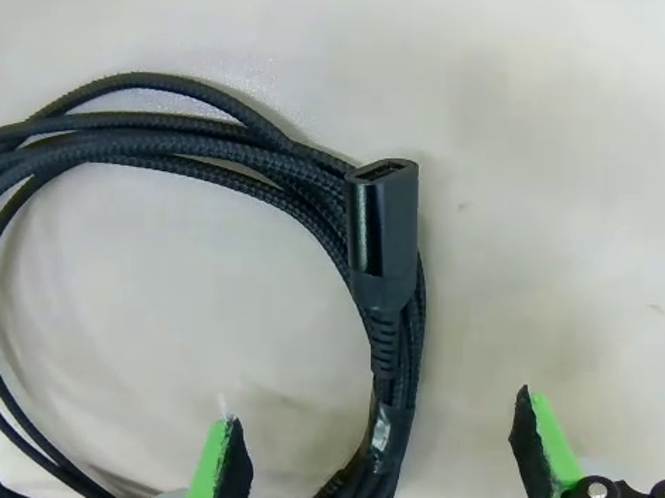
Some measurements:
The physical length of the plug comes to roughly 1.3 inches.
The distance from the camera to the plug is 4.0 inches.
